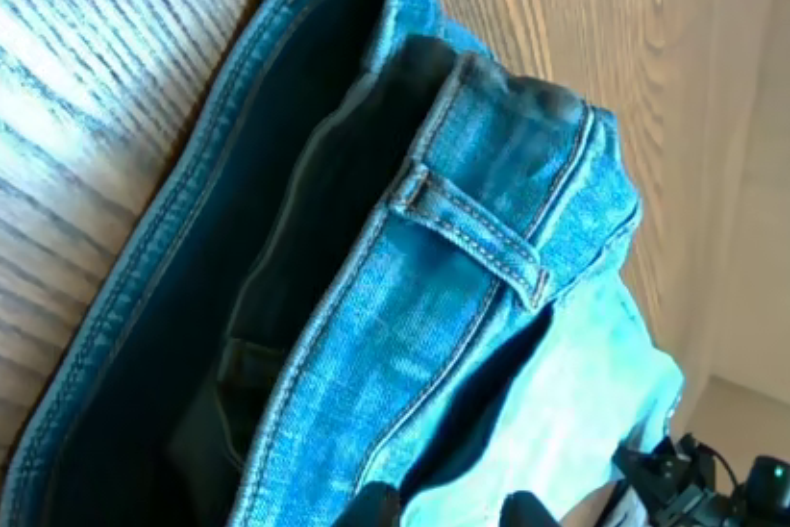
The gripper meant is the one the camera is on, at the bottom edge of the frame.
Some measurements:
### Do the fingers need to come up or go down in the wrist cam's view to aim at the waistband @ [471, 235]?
up

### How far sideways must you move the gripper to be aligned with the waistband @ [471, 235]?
0.5 cm right

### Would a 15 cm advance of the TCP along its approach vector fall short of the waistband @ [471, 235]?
no

